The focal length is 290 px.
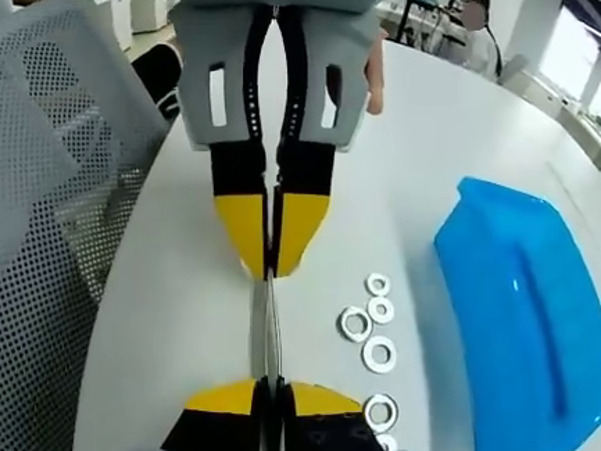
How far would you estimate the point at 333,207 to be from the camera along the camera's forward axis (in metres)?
0.193

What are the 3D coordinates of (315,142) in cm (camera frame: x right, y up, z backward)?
(0.6, 3.4, -11.5)

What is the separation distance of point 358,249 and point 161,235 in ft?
0.384

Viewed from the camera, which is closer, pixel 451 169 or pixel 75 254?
pixel 75 254

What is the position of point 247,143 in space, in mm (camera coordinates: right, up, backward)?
(-20, 32, -111)

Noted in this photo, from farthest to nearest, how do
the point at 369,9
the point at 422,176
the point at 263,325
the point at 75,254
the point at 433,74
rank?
the point at 433,74 → the point at 422,176 → the point at 75,254 → the point at 263,325 → the point at 369,9

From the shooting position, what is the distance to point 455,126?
0.335 meters

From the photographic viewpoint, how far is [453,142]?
302mm

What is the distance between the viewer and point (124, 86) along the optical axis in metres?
0.182

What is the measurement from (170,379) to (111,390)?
0.030m

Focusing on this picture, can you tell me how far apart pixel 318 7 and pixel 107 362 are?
0.585 ft

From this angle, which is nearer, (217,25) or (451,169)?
(217,25)

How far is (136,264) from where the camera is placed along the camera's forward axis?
141 millimetres

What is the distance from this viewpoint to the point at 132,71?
0.187m

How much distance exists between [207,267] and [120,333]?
58mm

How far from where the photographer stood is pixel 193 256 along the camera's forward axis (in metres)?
0.152

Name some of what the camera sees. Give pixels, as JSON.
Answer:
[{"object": "blue container", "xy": [530, 315]}]

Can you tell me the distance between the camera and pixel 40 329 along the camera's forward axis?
11.7 cm
